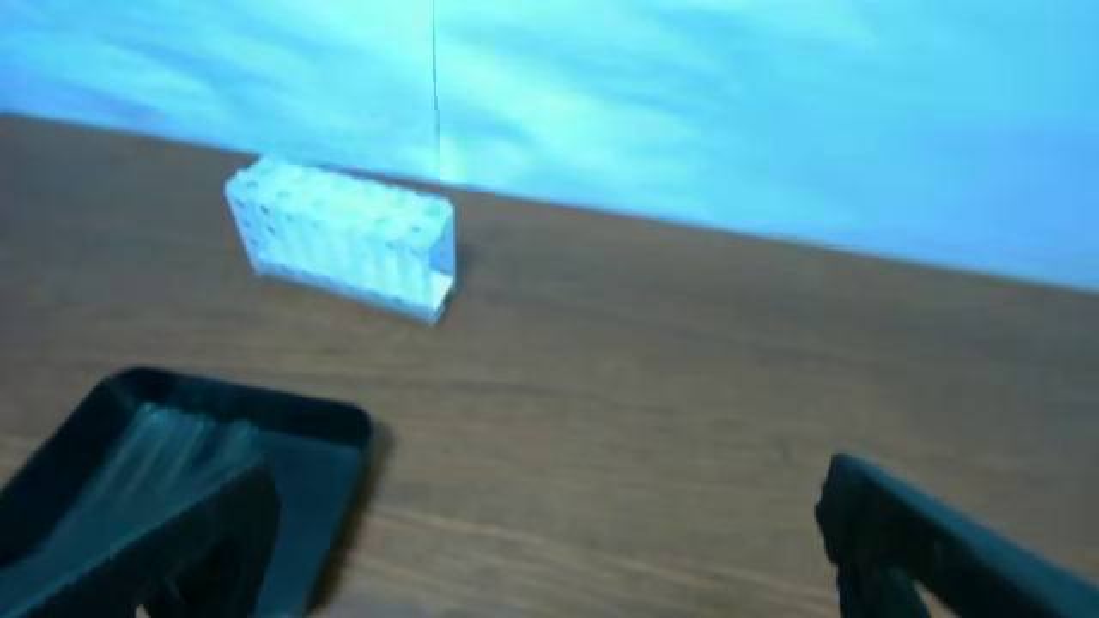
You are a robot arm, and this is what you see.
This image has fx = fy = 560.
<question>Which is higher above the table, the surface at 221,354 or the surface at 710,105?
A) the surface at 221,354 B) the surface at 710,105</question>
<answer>B) the surface at 710,105</answer>
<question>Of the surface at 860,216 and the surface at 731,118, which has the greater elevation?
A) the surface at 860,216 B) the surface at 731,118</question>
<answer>B) the surface at 731,118</answer>
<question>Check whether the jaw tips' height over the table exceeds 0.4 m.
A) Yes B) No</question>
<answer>B) No</answer>
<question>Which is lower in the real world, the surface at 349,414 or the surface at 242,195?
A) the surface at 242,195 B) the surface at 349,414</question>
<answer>B) the surface at 349,414</answer>
